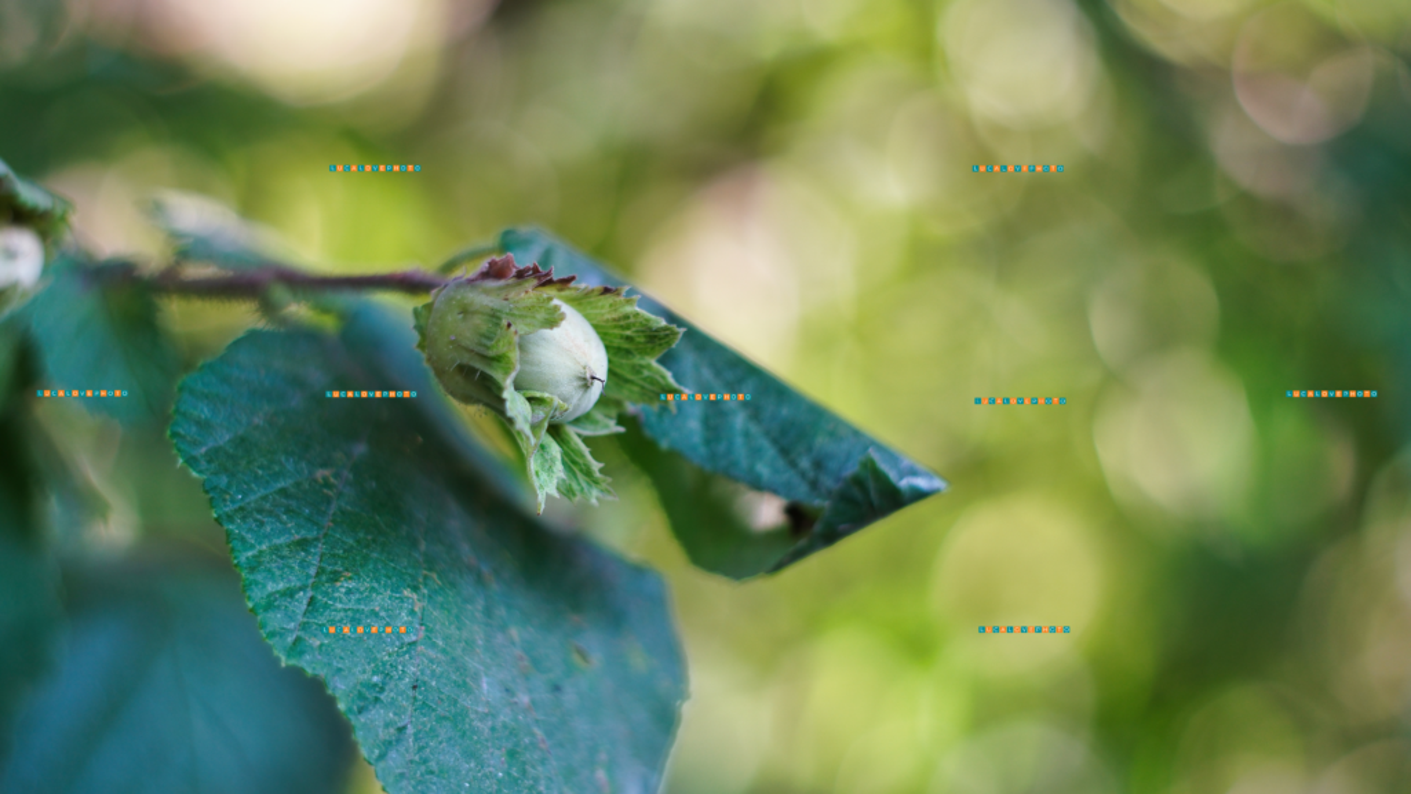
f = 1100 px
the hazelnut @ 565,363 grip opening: 14 mm
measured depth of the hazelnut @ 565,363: 129 mm
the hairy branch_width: 3 mm
